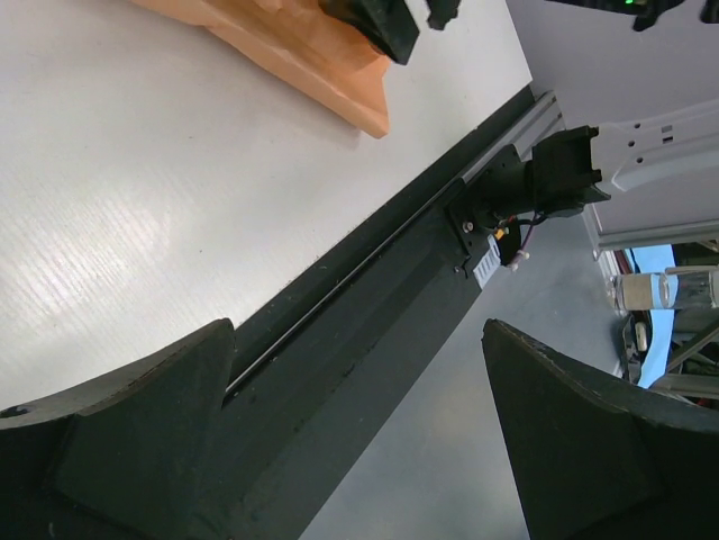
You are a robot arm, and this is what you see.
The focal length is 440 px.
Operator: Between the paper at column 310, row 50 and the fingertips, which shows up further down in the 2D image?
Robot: The fingertips are further down in the 2D image.
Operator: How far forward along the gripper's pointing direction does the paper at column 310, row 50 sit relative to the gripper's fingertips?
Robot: Still 26.5 centimetres.
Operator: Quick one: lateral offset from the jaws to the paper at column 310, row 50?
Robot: For the paper at column 310, row 50: 3.8 centimetres to the left.
